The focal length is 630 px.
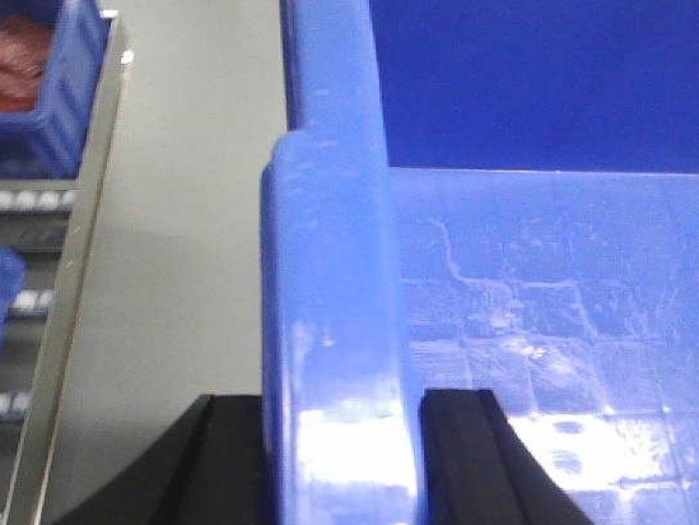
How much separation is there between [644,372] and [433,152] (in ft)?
0.470

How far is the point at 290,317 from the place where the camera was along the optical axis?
0.338ft

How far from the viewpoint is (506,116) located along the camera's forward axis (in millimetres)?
294

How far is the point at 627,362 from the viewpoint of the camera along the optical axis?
0.970ft

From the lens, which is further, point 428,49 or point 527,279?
point 527,279

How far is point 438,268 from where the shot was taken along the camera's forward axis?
0.311 meters

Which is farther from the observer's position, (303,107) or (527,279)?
(527,279)

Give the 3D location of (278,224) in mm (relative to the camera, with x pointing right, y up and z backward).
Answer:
(-13, 7, -112)

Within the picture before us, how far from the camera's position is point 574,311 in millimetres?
302

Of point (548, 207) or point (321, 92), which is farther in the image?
point (548, 207)

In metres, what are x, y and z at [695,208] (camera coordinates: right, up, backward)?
(0.186, 0.029, -0.347)

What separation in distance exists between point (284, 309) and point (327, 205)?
22 mm

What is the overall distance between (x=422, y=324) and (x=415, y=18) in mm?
142

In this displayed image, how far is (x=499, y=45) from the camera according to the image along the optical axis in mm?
249

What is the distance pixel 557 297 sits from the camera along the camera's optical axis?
0.995 feet

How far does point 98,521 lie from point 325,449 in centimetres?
3.1

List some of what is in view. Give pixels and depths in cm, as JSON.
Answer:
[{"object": "blue bin", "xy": [325, 263], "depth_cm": 10.8}]

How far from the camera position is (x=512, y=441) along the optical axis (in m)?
0.095
